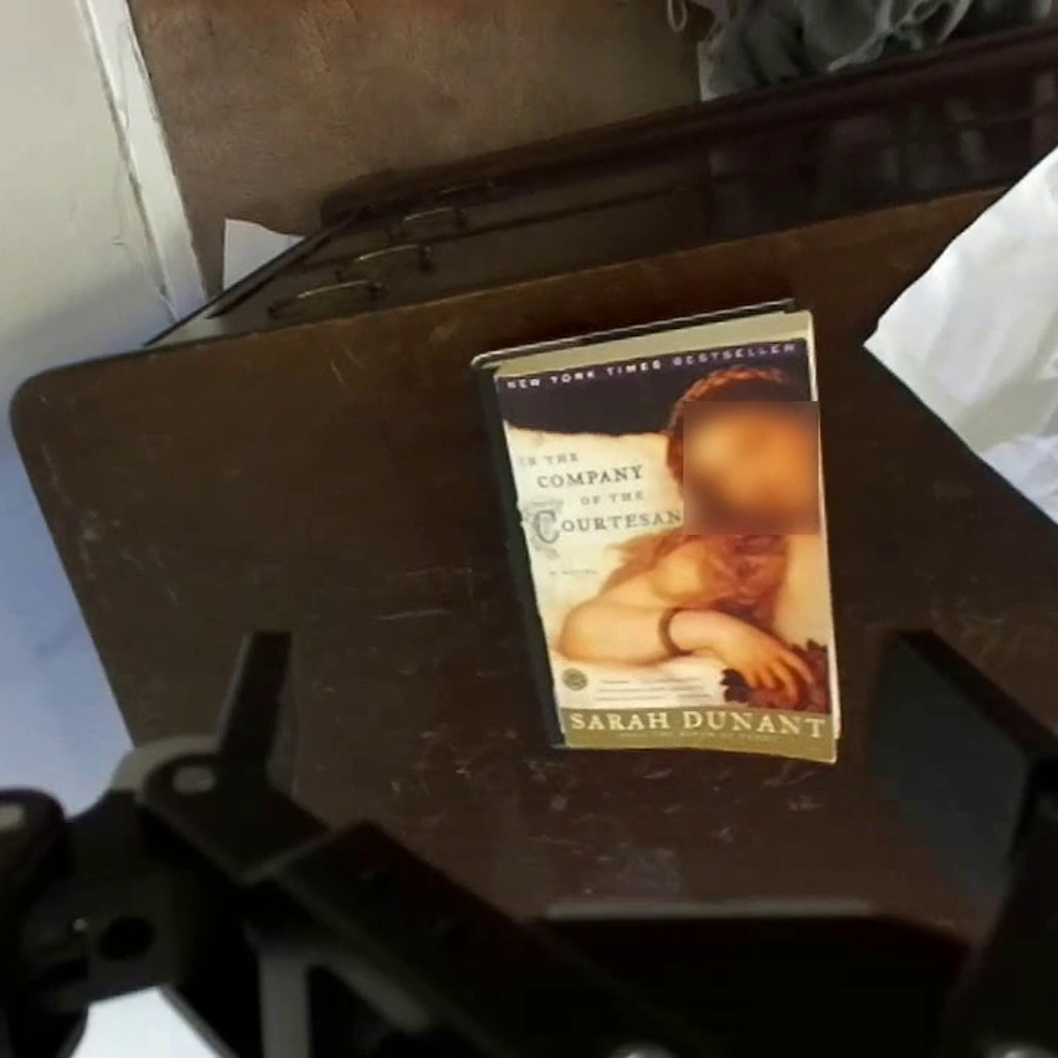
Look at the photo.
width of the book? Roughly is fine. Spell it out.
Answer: one hundred fifty millimetres
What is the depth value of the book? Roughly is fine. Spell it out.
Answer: four hundred seventy-eight millimetres
